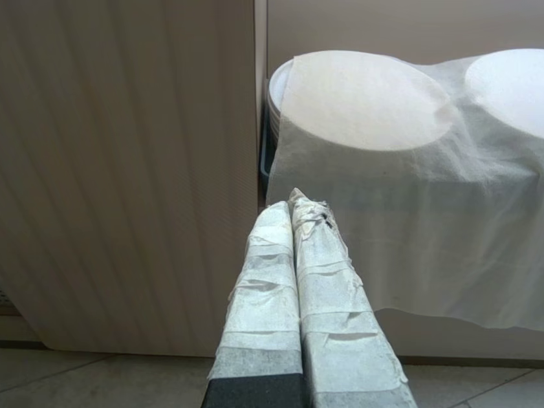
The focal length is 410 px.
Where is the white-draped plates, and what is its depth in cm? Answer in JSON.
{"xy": [365, 96], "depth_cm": 52.9}
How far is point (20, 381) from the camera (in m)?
0.770
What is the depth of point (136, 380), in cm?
76.5
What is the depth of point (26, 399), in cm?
74.8
